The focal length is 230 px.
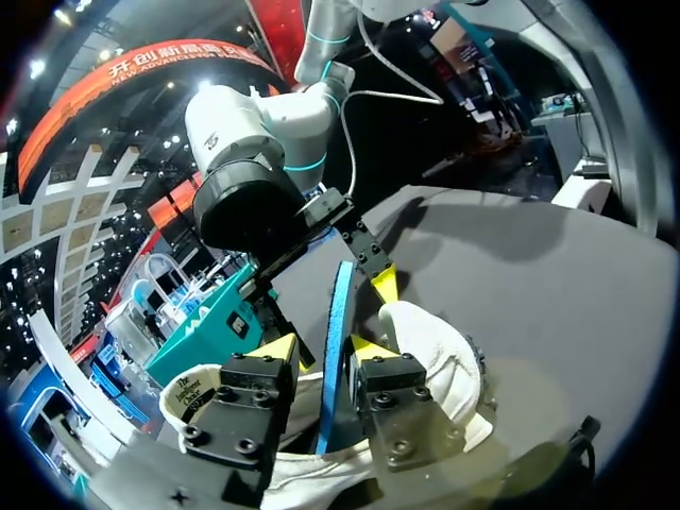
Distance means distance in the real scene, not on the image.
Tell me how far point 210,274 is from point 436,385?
590.6 centimetres

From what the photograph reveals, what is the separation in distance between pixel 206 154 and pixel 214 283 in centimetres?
561.6

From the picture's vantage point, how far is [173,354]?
35.1 centimetres

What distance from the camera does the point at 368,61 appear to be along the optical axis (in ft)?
5.526

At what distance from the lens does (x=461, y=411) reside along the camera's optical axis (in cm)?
8.3

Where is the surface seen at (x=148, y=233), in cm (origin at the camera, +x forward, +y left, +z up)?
(525.3, 562.9, 61.3)

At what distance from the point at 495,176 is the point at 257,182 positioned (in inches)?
104.99

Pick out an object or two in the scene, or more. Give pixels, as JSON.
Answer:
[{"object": "insole", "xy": [338, 362]}]

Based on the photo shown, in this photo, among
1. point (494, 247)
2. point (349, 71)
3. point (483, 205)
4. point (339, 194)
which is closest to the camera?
point (339, 194)

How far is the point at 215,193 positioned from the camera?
126 millimetres

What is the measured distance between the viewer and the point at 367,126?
77.33 inches

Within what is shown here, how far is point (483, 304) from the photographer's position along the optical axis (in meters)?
0.200

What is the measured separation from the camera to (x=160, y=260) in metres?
4.879

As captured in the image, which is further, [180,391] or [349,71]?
[349,71]

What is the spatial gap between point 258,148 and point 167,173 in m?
7.152

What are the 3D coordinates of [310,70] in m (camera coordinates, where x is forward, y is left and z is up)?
(0.436, 0.051, 0.469)

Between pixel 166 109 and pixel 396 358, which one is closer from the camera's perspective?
pixel 396 358

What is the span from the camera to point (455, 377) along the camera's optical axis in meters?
0.089
